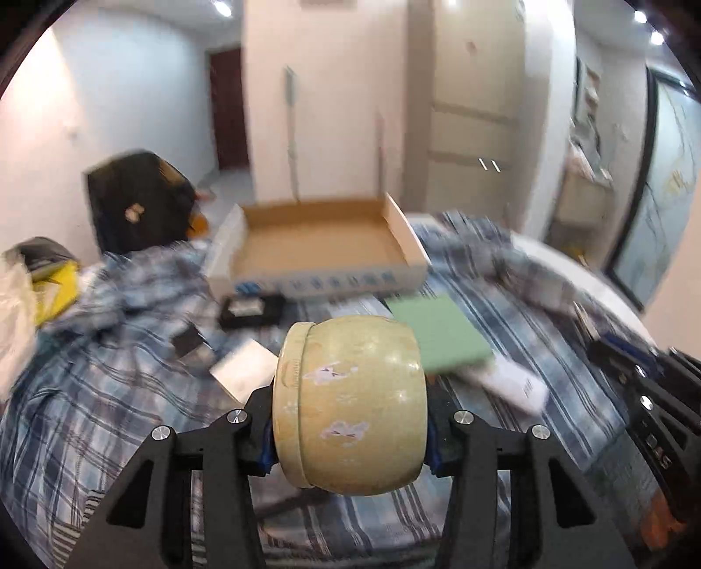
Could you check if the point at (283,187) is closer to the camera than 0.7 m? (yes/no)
No
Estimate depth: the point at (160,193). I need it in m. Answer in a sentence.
The point at (160,193) sits 1.047 m from the camera.
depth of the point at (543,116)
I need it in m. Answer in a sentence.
In camera coordinates, the point at (543,116) has a depth of 0.996 m.
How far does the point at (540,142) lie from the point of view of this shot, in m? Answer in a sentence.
Looking through the camera, the point at (540,142) is about 1.096 m away.
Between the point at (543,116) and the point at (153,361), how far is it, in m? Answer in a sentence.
In the real scene, the point at (153,361) and the point at (543,116) are separated by 1.889 m, point to point.
